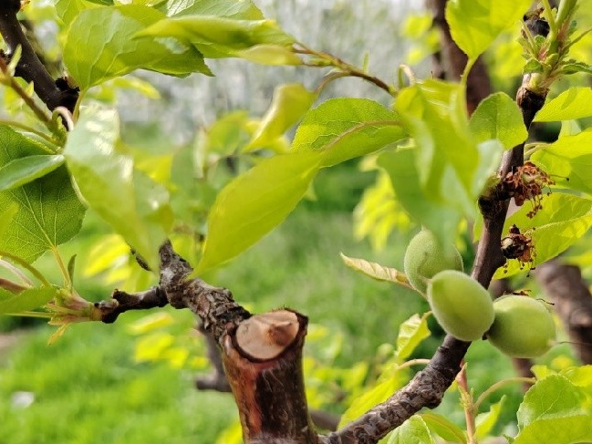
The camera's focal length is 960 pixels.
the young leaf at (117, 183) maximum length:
4.3cm
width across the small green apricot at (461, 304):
1.7cm
